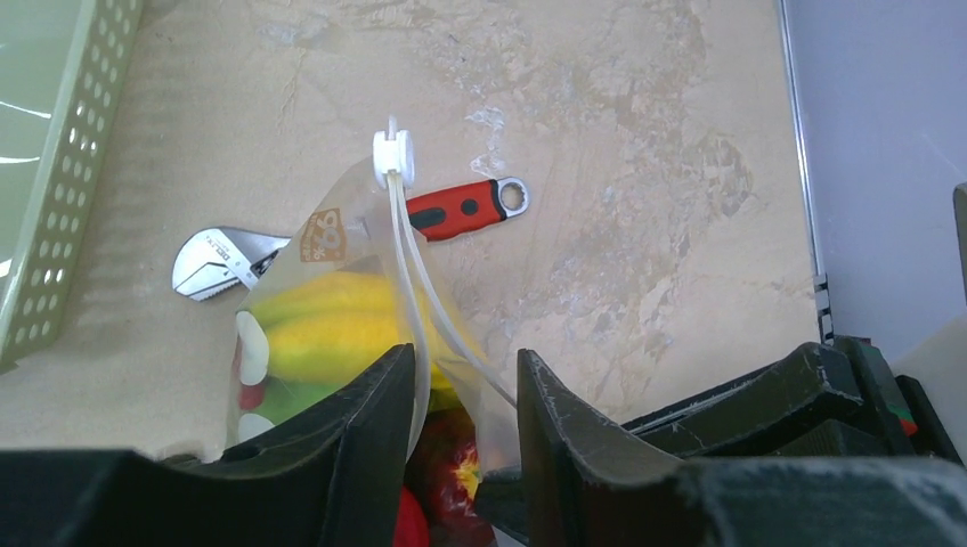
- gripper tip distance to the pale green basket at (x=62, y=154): 9.4 inches
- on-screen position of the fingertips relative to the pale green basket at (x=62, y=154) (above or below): below
